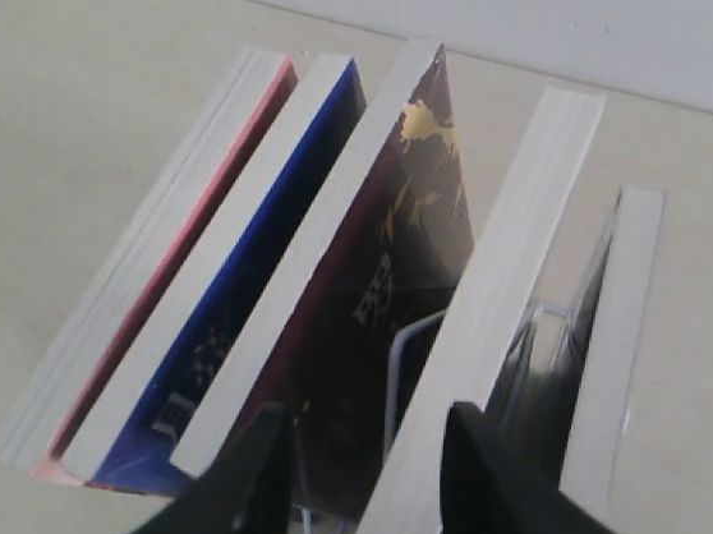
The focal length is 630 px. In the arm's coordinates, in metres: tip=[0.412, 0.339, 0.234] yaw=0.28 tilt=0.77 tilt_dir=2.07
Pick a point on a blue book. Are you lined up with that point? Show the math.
Blue book: at (242, 268)
Going straight down, the gripper lands at: (389, 463)
Offset right in the image ~ -0.046 m
Offset up in the image ~ 0.057 m
Image right, in the arm's axes = (cos(yaw), sin(yaw)) = (cos(0.28), sin(0.28)) = (0.961, 0.276)
Image up, in the arm's axes = (-sin(yaw), cos(yaw)) = (-0.276, 0.961)
Move = offset right * image right + offset up * image up = -0.046 * (0.961, 0.276) + 0.057 * (-0.276, 0.961) = (-0.060, 0.042) m
Goal = tip + move = (0.412, 0.339) + (-0.060, 0.042) = (0.352, 0.381) m
Distance to move = sqrt((-0.060)**2 + 0.042**2) = 0.073 m
Lined up (within 0.02 m)? 0.073 >= 0.02, so no
